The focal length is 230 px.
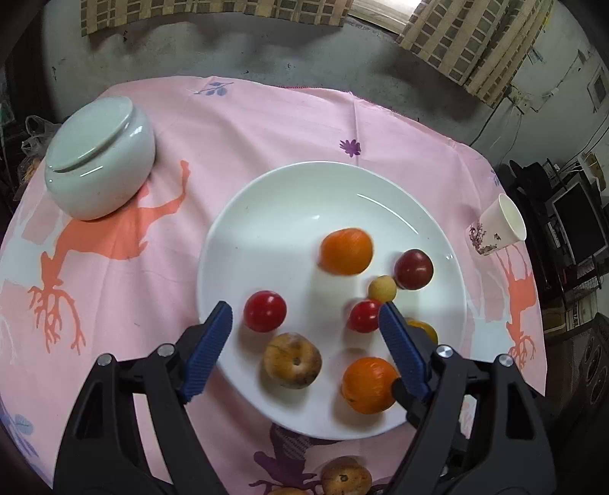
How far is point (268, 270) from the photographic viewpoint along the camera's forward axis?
19.7 cm

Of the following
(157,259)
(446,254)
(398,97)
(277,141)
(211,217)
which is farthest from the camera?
(398,97)

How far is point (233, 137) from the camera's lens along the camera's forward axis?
0.798ft

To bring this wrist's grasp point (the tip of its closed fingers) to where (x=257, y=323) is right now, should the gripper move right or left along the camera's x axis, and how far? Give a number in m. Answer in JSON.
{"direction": "left", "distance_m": 0.032}

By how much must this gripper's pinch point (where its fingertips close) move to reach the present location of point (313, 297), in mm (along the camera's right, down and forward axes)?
(8, 13, 66)

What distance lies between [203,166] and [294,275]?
0.485ft

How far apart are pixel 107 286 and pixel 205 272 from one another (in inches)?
4.18

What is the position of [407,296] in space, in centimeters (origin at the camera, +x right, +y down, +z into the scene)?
(10.5, 5.5, 22.0)

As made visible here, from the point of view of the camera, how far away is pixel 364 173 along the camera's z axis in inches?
9.66

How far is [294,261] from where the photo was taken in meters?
0.21

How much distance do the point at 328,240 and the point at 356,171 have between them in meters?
0.10

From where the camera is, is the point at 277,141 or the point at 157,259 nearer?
the point at 157,259

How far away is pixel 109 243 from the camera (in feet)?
0.55

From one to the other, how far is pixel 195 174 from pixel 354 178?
0.17 m

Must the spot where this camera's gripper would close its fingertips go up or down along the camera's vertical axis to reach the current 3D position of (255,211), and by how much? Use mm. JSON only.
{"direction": "up", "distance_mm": 62}

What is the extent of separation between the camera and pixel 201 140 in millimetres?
235

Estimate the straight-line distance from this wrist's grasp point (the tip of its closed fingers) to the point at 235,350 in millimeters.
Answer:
66

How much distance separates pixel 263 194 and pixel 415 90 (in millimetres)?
851

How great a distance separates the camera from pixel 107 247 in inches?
6.51

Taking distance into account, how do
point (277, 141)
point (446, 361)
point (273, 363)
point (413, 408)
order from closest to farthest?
point (446, 361) < point (413, 408) < point (273, 363) < point (277, 141)

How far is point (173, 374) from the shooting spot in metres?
0.06

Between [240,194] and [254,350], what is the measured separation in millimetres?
128

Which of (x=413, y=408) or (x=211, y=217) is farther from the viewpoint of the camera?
(x=211, y=217)

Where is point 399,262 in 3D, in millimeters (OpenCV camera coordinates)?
(90, 19, 208)

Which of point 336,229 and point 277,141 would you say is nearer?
point 336,229

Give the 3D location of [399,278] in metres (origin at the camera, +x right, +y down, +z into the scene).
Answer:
(0.089, 0.034, 0.206)

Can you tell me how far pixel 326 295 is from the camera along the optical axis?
20.1 cm
